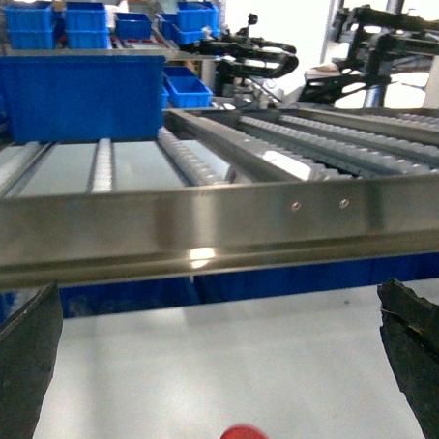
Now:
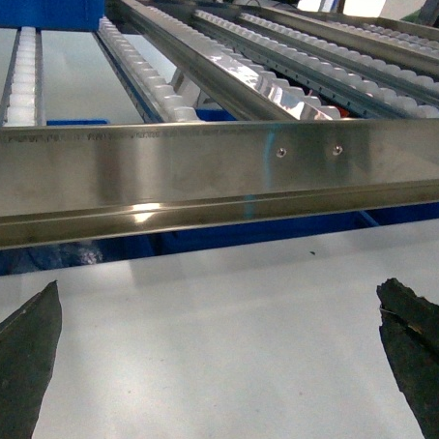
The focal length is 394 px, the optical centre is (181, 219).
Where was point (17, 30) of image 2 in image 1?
[96, 143]
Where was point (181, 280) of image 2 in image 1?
[225, 323]
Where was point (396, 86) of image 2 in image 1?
[416, 159]
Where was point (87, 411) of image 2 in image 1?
[146, 418]
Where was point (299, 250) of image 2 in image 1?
[333, 300]
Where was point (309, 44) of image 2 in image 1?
[341, 134]
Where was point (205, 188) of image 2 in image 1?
[237, 236]
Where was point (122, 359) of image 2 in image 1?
[175, 381]
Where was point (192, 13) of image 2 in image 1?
[238, 119]
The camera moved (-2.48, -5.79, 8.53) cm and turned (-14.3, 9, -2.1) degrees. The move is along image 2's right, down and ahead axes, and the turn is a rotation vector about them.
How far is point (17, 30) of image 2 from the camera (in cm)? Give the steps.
Same point in image 1: (96, 143)
Lens distortion: small
Corrected for the turn = (96, 143) rotated by (14.3, -9, 2.1) degrees = (22, 21)
Parallax in y = 21 - 30 = -9 px, too small to triangulate
Depth by eye ≈ 64.2 cm
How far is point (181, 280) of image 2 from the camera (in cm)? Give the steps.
Same point in image 1: (225, 323)
Lens distortion: small
Corrected for the turn = (225, 323) rotated by (14.3, -9, 2.1) degrees = (160, 222)
Parallax in y = 222 - 280 = -58 px
Pixels from centre = 222 - 219 = 3 px
Depth = (focal length · move down - pixels from centre · move ahead) / parallax = (394 · (-5.79) - 3 · 8.53) / (-58) = (-2281.26 - 25.59) / (-58) = -2306.85 / (-58) = 39.8 cm
